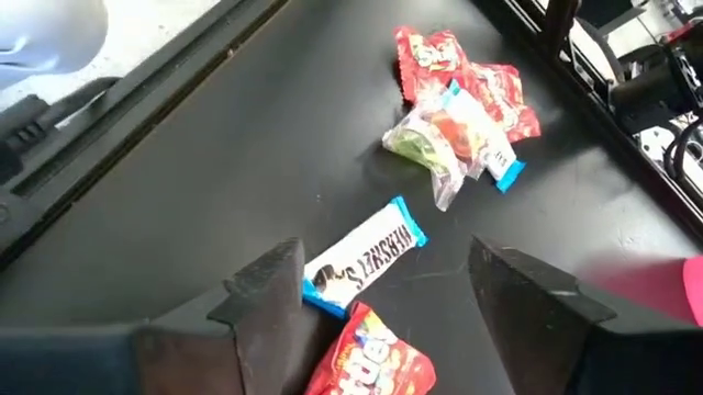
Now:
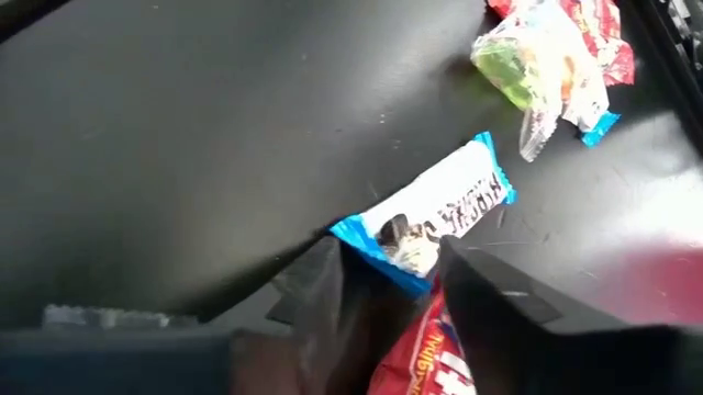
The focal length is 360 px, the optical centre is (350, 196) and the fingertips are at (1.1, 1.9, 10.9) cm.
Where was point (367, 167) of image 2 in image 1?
[308, 233]
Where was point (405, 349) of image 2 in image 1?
[332, 349]
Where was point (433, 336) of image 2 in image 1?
[348, 343]
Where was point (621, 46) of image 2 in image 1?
[522, 110]
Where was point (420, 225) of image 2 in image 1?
[343, 270]
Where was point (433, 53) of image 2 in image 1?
[359, 142]
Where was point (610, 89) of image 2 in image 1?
[517, 143]
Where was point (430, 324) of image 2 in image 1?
[346, 336]
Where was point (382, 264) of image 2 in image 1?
[314, 298]
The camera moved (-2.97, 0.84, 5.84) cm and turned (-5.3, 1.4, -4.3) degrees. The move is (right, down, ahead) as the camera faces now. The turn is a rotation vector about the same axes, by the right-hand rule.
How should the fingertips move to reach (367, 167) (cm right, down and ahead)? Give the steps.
Same point in image 1: (308, 233)
Lens distortion: small
With the camera's turn undone = (308, 233) rotated by (5.3, -1.4, 4.3) degrees = (298, 196)
Disparity in x = 298 − 367 = -69 px
Pixels from centre = 298 − 350 = -52 px
Depth = (focal length × move right − pixels from centre × move ahead) / disparity = (360 × (-2.97) − (-52) × 5.84) / (-69) = (-1069.2 − (-303.68)) / (-69) = -765.52 / (-69) = 11.1 cm
Right of the camera = (x − centre x) × depth / focal length = (367 − 350) × 11.1 / 360 = 0.5 cm
Down from the camera = (y − centre y) × depth / focal length = (167 − 196) × 11.1 / 360 = -0.9 cm
Offset = (right, down, depth) − fingertips = (0.5, -0.9, 11.1) − (1.1, 1.9, 10.9) = (-0.6, -2.8, 0.2) cm
Between the fingers? no
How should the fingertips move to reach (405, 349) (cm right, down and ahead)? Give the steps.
Same point in image 1: (332, 349)
Lens distortion: small
With the camera's turn undone = (332, 349) rotated by (5.3, -1.4, 4.3) degrees = (314, 309)
Disparity in x = 314 − 405 = -91 px
Pixels from centre = 314 − 350 = -36 px
Depth = (focal length × move right − pixels from centre × move ahead) / disparity = (360 × (-2.97) − (-36) × 5.84) / (-91) = (-1069.2 − (-210.24)) / (-91) = -858.96 / (-91) = 9.4 cm
Right of the camera = (x − centre x) × depth / focal length = (405 − 350) × 9.4 / 360 = 1.4 cm
Down from the camera = (y − centre y) × depth / focal length = (349 − 196) × 9.4 / 360 = 4.0 cm
Offset = (right, down, depth) − fingertips = (1.4, 4.0, 9.4) − (1.1, 1.9, 10.9) = (0.3, 2.1, -1.5) cm
Between the fingers? maybe
